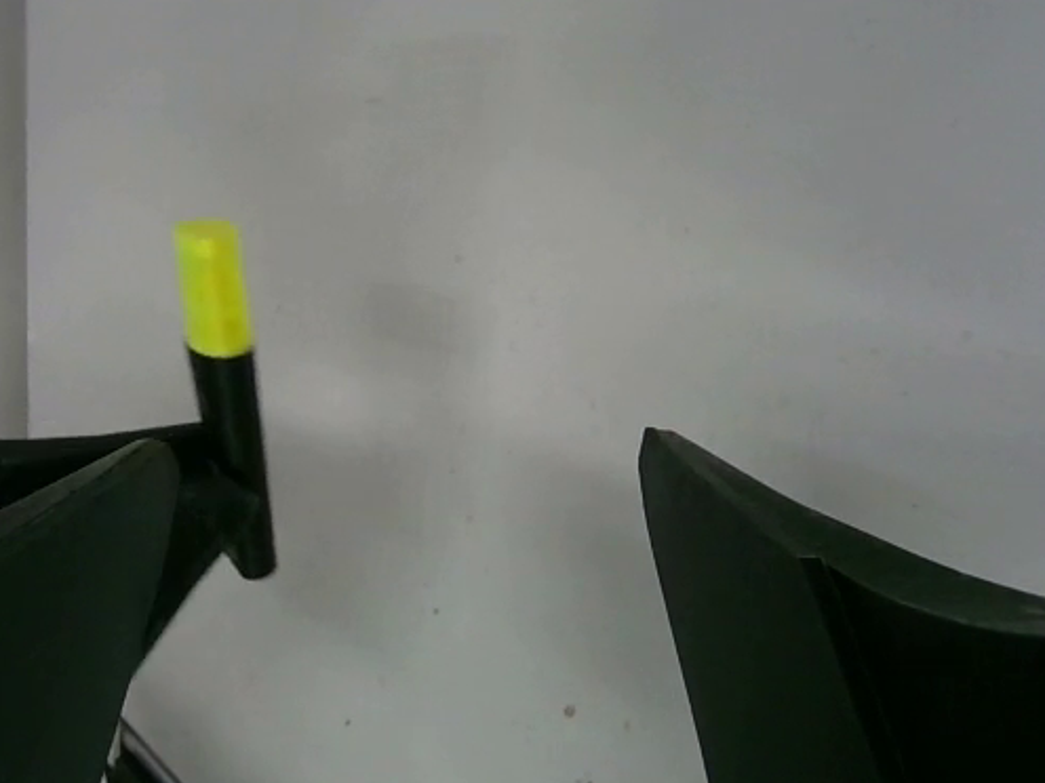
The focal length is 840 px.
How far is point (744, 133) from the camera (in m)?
0.238
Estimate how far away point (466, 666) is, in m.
0.337
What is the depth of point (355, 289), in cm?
36.5
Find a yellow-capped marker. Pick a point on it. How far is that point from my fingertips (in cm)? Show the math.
Where the fingertips would meet: at (406, 452), depth ≈ 14.9 cm
Yellow-capped marker: at (218, 333), depth ≈ 21.2 cm
Forward = object depth − fingertip depth = 21.2 − 14.9 = 6.3 cm
Right of the fingertips ≈ -5.0 cm
Down from the fingertips ≈ -2.2 cm
Total distance = √(forward² + right² + down²) = √(6.3² + (-5.0)² + (-2.2)²) = 8.3 cm
